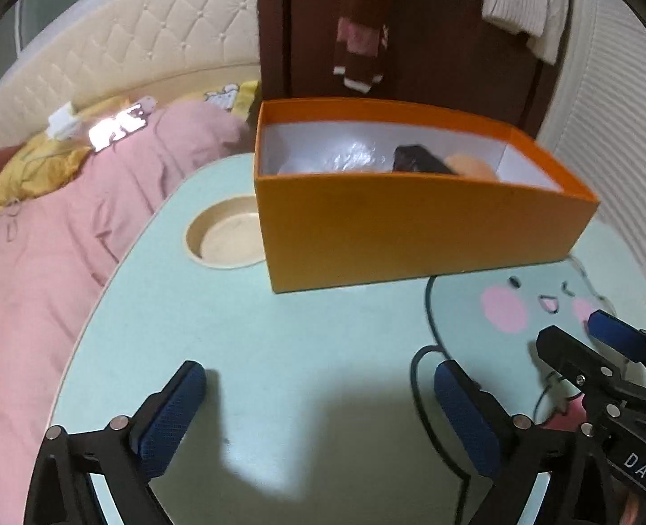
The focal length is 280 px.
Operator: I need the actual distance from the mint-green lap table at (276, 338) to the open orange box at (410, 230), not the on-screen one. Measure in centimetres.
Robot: 7.8 cm
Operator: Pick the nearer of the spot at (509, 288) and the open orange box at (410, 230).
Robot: The open orange box at (410, 230)
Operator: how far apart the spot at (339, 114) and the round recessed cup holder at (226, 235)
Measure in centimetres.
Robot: 11.9 cm
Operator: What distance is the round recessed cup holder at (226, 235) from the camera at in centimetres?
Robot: 18.7 cm
